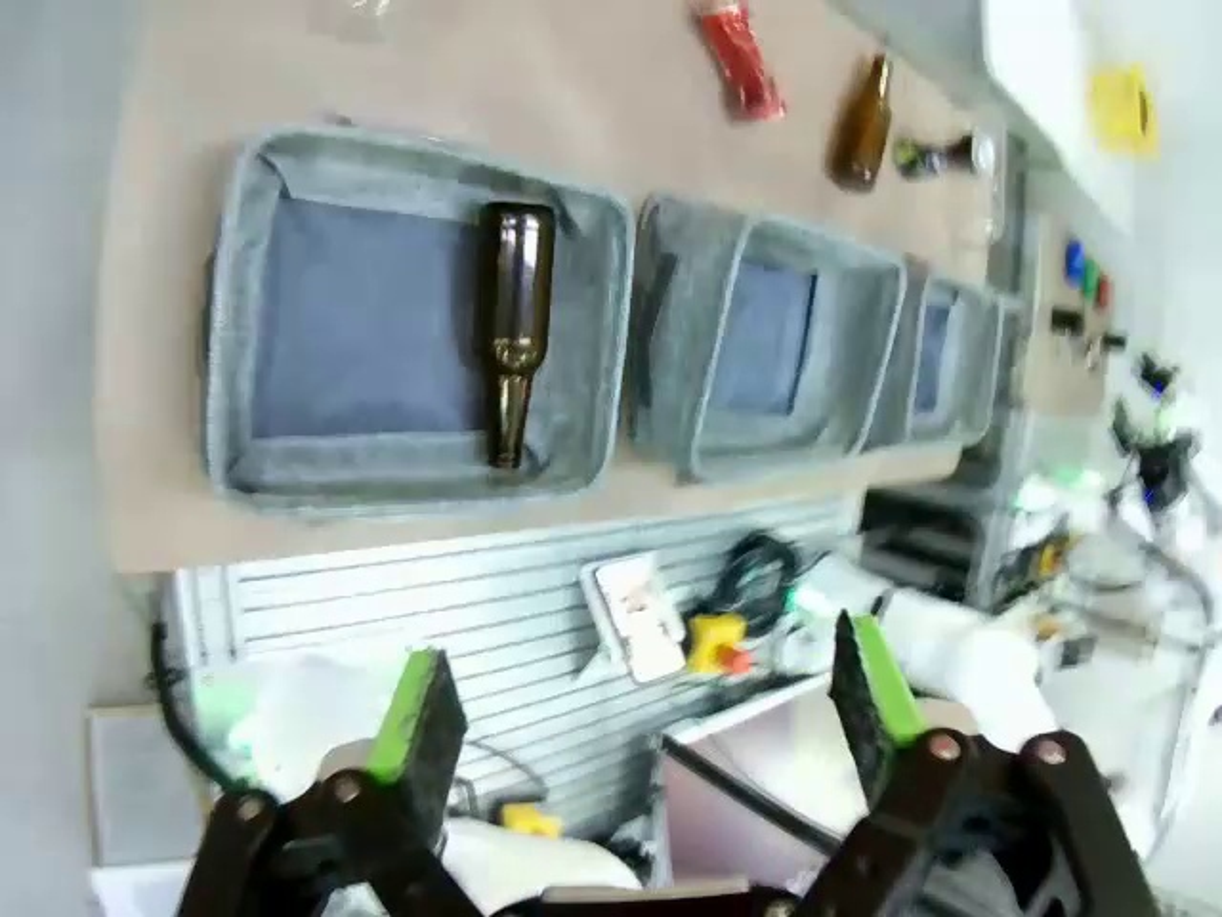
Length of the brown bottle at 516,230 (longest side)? 19.3cm.
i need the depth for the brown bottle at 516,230 45.5cm.
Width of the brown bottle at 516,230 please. 4.6cm.
